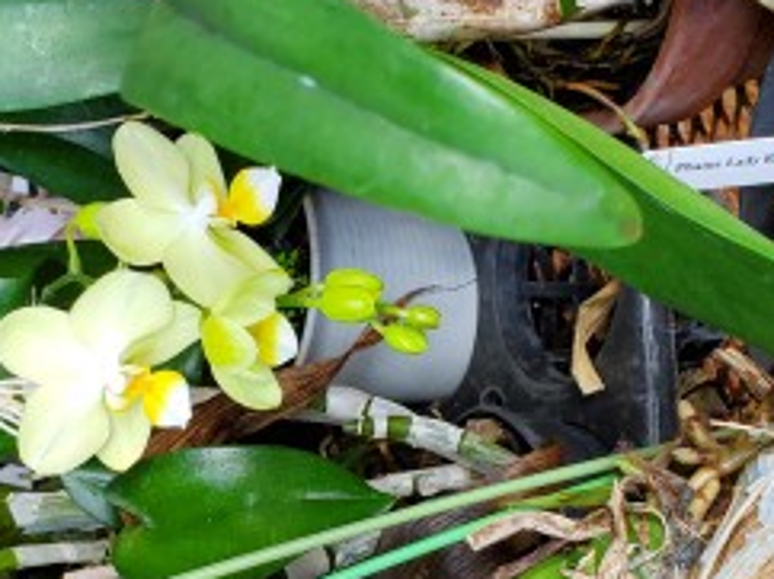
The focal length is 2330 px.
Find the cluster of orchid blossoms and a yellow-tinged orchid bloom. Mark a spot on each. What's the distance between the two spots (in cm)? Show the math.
Cluster of orchid blossoms: pixel (171, 308), depth ≈ 55.2 cm
Yellow-tinged orchid bloom: pixel (97, 372), depth ≈ 54.6 cm
Gap across the image ≈ 2.3 cm
Depth gap = 55.2 - 54.6 = 0.6 cm
Straight-line distance = √(gap across the image² + depth gap²) = √(2.3² + 0.6²) = 2.4 cm
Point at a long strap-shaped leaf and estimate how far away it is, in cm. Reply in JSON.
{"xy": [538, 187], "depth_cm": 40.9}
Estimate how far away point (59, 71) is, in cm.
51.2
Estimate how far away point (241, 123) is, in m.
0.436
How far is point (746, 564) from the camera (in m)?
0.532
